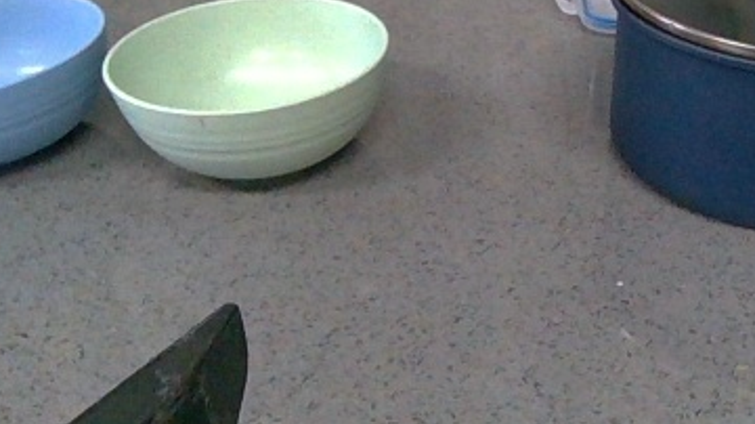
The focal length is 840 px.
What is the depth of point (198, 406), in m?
0.085
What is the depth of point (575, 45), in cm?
54.1
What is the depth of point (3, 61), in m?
0.463
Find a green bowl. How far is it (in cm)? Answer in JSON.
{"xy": [240, 87], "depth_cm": 45.7}
